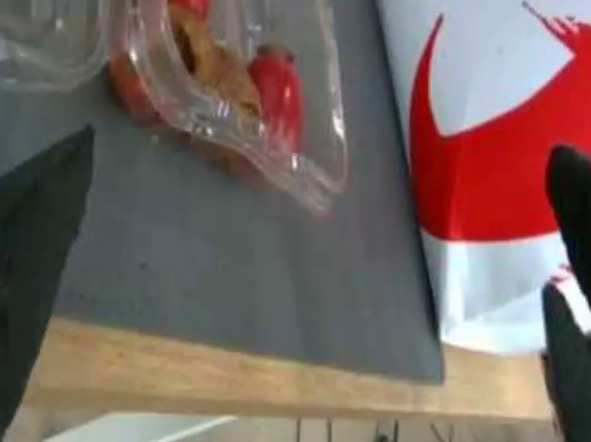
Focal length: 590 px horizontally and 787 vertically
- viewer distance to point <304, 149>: 0.207 m
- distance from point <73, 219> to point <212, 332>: 0.066 m
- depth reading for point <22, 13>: 0.134 m
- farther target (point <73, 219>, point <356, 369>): point <356, 369>
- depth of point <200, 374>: 0.167 m
